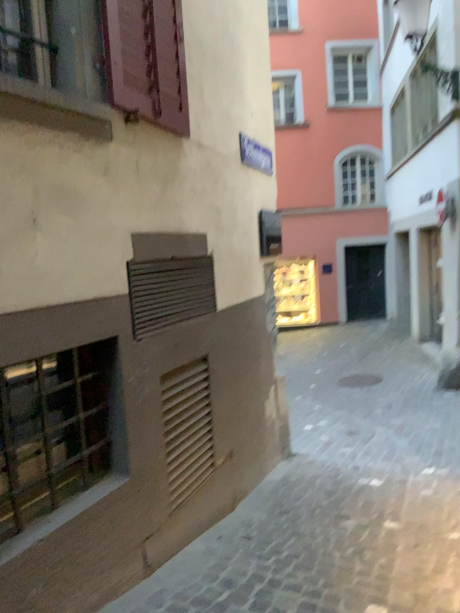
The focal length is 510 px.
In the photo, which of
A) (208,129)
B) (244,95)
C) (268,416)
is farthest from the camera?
(268,416)

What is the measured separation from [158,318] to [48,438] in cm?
80

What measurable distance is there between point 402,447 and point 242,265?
2.39 m

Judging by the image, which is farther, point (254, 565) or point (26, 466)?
point (254, 565)

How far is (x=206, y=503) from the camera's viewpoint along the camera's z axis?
304 centimetres

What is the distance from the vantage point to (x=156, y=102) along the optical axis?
2564 millimetres

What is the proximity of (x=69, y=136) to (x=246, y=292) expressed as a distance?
1.99 meters

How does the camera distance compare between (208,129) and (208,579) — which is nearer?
(208,579)

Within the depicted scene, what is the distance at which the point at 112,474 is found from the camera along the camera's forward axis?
2.38 metres

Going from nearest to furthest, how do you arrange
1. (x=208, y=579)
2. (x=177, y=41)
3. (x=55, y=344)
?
(x=55, y=344)
(x=208, y=579)
(x=177, y=41)

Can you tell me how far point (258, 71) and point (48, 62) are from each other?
7.77ft

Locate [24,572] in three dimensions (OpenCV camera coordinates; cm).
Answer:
(-75, 99, 185)

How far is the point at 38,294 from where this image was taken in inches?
76.3

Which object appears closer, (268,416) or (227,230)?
(227,230)

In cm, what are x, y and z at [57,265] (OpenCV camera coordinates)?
(-68, -13, 202)

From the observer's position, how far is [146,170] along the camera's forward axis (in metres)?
2.55

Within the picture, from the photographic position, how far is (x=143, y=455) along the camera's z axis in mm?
2455

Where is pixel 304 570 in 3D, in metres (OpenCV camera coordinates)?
(0.38, 1.36, 2.56)

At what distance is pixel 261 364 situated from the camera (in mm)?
4023

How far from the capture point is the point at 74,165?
82.7 inches

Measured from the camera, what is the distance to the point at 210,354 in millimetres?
3152

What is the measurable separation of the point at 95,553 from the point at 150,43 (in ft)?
7.85

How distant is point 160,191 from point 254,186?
5.04 feet
